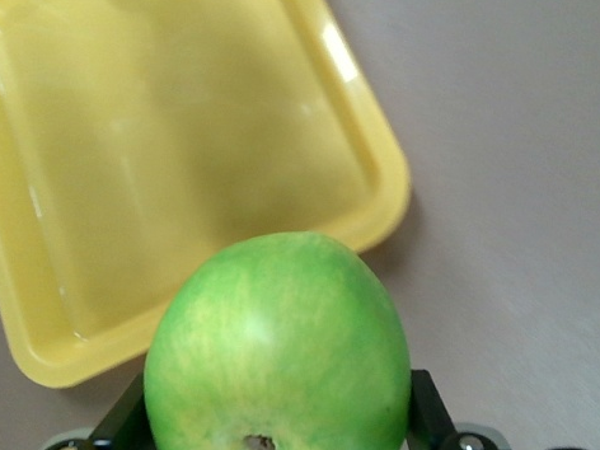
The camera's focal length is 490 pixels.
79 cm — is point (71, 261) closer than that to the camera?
Yes

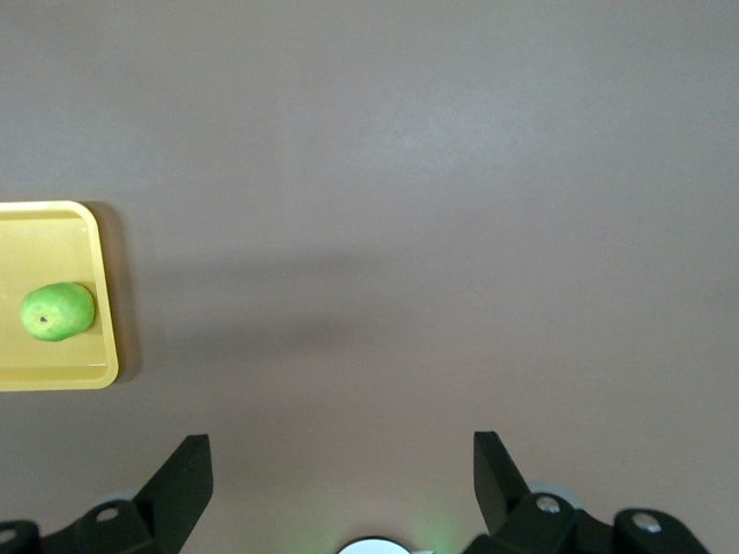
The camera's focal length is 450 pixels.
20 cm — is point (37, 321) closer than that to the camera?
No

